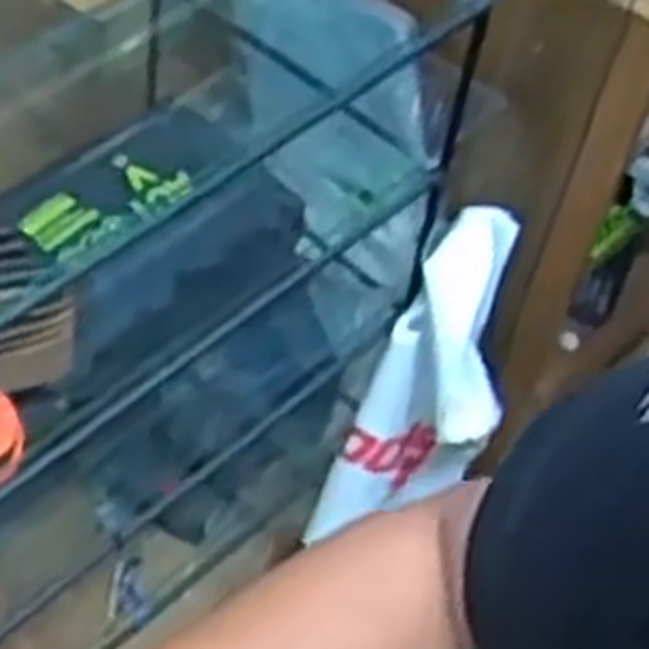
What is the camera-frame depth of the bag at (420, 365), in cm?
137.8
